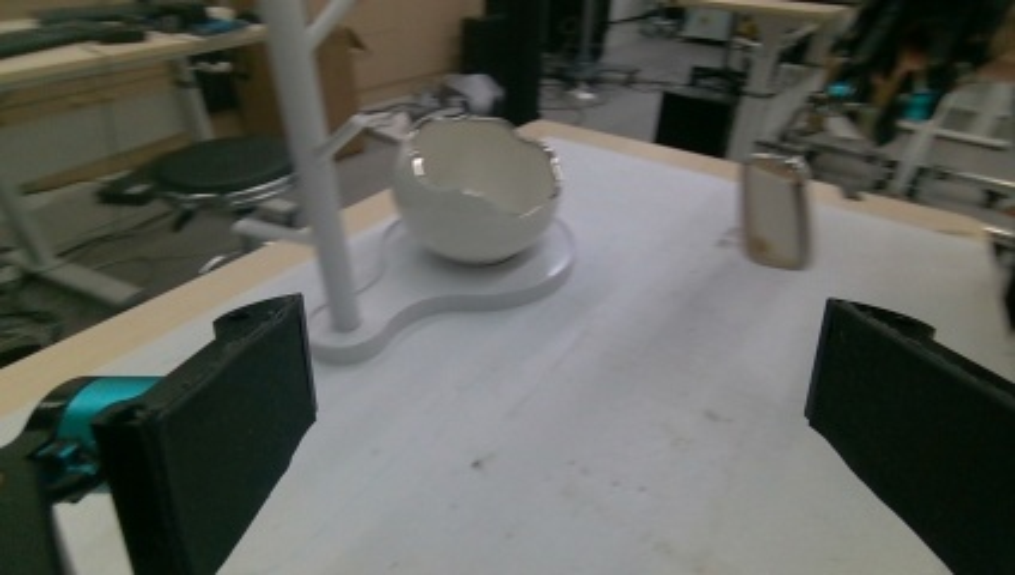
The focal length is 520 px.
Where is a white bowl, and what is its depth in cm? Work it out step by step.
Position in the image: (477, 173)
Edge pixels: (393, 190), (558, 190)
Span in the image = 558 - 393 = 165 px
Actual span: about 13.2 cm
Distance from the camera = focal length * actual span / span in the image = 520 * 13.2 / 165 = 41.6 cm
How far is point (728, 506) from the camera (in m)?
0.266
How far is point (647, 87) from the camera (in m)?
3.327
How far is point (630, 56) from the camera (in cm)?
399.0
